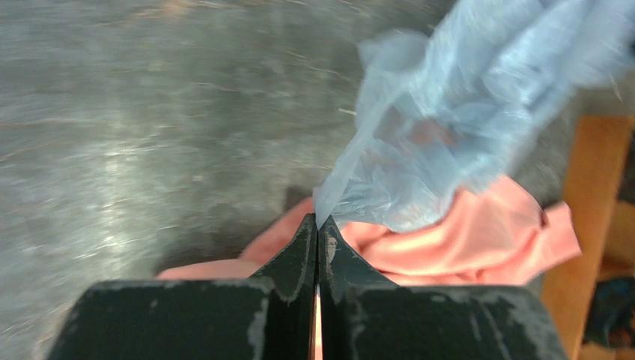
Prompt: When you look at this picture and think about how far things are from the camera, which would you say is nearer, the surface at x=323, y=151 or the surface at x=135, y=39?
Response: The surface at x=135, y=39

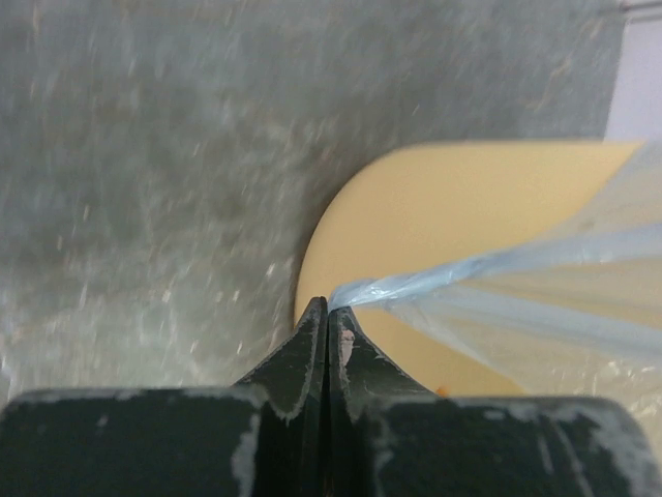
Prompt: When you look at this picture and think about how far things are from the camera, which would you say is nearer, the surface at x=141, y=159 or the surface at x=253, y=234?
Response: The surface at x=141, y=159

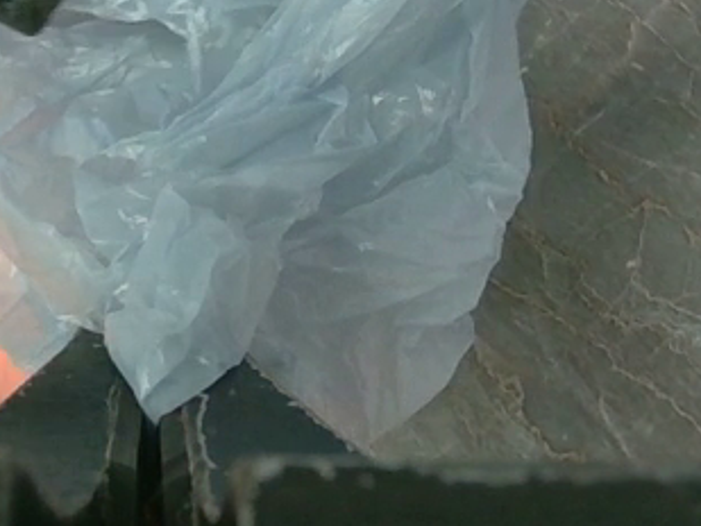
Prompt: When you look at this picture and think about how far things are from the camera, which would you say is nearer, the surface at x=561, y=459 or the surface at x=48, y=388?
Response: The surface at x=48, y=388

